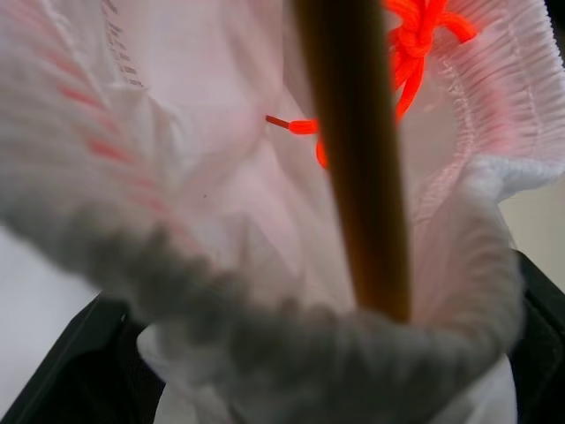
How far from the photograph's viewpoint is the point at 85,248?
64mm

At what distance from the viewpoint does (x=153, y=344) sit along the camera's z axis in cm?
6.8

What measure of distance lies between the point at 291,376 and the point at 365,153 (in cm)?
5.8

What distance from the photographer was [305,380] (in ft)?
0.23

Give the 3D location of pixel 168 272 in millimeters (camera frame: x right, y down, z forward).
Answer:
(-17, 10, 55)

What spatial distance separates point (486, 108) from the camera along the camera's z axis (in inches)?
5.56

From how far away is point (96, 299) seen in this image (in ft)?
0.23

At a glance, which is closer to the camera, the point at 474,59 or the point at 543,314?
the point at 543,314

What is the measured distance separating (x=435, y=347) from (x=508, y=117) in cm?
10.4

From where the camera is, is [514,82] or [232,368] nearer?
[232,368]

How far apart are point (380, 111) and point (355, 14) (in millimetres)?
31

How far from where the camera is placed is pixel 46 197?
7.4cm

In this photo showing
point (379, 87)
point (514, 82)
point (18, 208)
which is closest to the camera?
point (18, 208)

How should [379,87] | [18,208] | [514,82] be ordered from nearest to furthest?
[18,208] → [379,87] → [514,82]

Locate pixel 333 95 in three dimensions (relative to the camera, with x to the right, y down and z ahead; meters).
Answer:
(0.015, -0.031, 0.094)

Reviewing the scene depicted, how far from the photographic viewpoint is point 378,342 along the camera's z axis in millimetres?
84

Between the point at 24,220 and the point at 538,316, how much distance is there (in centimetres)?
9.7

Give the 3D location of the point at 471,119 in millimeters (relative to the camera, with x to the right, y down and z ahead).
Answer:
(81, -39, 145)

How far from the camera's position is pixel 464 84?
0.14 m

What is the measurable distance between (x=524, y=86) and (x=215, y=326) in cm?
14.8

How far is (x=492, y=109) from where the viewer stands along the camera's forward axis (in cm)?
14.0

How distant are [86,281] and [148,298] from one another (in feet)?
0.06

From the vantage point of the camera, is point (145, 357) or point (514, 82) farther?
point (514, 82)
